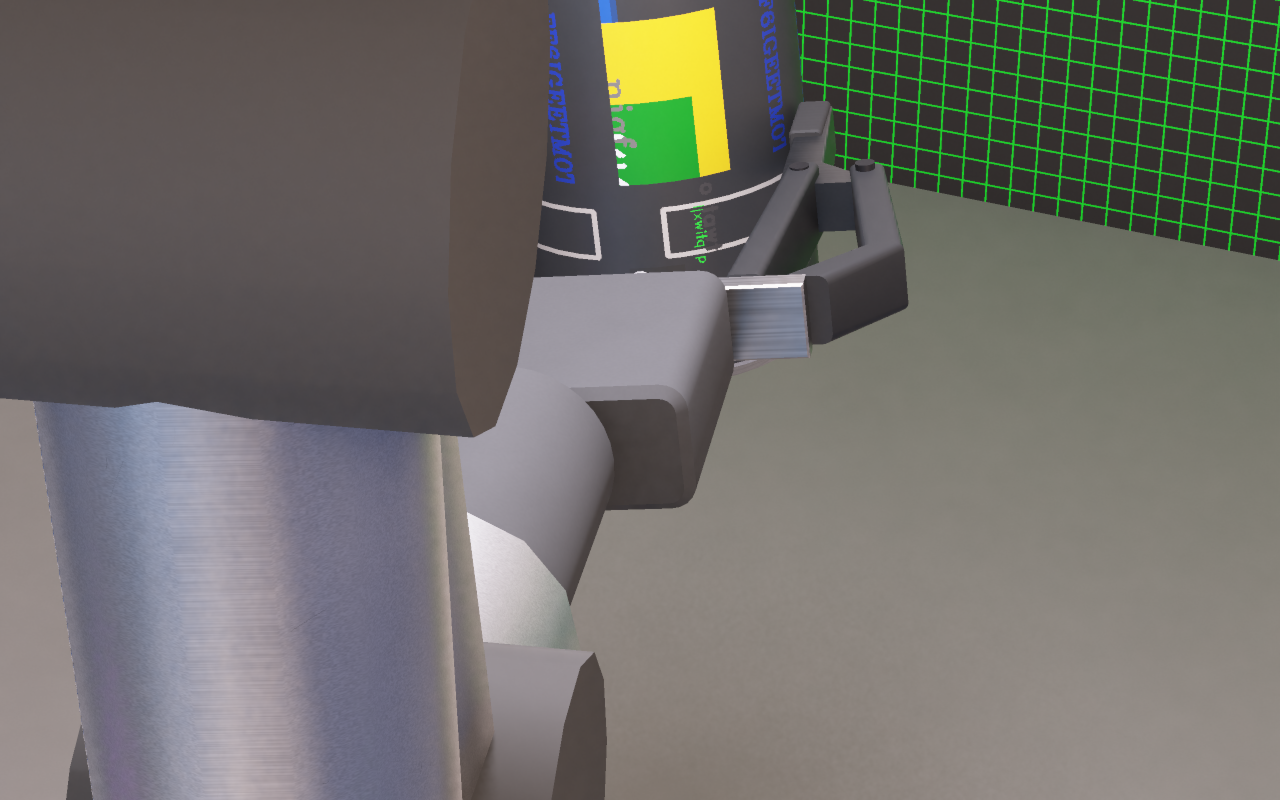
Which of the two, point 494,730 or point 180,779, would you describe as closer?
point 180,779

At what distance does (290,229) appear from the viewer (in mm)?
400

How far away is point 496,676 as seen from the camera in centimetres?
54.3

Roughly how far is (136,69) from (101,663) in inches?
3.78

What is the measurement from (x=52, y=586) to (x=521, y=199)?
0.942 m

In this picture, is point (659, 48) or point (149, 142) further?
point (659, 48)

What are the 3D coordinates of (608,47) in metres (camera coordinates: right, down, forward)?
(-0.007, -0.082, 0.816)

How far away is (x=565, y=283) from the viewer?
737mm

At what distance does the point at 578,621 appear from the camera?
1339 mm

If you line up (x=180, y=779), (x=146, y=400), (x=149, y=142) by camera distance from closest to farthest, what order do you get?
(x=149, y=142) < (x=146, y=400) < (x=180, y=779)

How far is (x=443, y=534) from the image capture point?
0.471 metres

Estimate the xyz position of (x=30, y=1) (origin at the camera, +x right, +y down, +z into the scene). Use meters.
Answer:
(-0.070, -0.046, 0.403)

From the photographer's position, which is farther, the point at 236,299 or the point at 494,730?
the point at 494,730

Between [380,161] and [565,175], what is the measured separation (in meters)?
0.441

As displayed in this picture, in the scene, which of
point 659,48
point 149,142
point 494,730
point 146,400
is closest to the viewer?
point 149,142

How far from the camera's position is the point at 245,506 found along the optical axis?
0.436m

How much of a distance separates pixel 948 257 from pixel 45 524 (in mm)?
441

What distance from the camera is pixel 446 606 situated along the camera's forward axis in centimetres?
47.8

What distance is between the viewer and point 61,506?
451 mm

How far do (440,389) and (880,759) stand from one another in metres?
0.870

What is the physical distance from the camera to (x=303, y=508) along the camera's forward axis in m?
0.439

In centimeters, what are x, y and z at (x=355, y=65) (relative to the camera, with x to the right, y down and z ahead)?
(-3.2, -3.8, 39.7)

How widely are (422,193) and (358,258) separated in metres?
0.011
